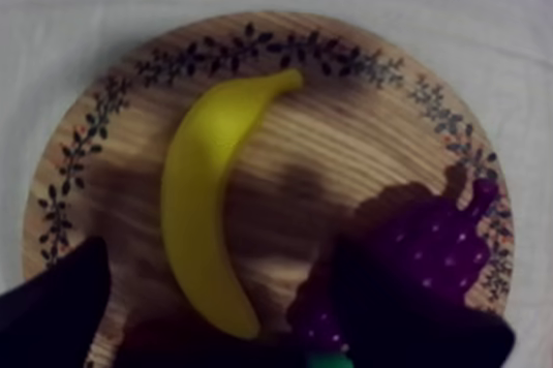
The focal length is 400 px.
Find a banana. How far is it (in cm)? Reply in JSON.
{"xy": [203, 217], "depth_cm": 19.5}
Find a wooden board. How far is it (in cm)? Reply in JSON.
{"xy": [363, 114], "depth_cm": 21.1}
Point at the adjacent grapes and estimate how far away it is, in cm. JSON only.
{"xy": [425, 254], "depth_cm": 17.1}
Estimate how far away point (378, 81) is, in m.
0.207
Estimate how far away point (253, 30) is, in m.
0.211
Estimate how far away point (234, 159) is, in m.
0.202
